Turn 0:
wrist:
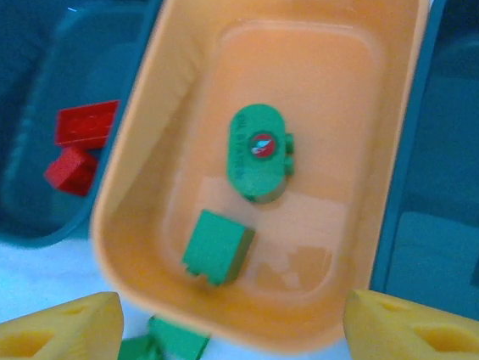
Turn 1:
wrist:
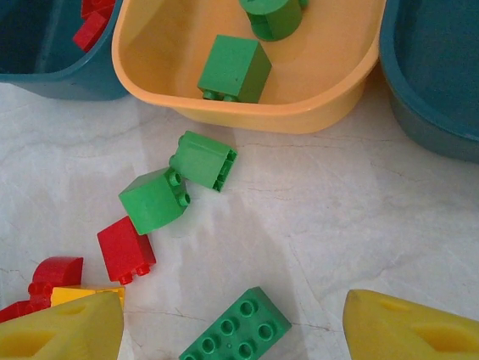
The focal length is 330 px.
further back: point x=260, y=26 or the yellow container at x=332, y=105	point x=260, y=26
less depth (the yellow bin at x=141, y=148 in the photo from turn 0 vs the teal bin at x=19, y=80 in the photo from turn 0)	the yellow bin
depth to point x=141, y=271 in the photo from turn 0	21.1 cm
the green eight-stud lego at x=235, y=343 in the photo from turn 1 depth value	19.2 cm
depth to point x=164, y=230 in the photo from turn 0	25.1 cm
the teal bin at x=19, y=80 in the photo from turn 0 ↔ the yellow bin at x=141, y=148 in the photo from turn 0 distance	17.7 cm
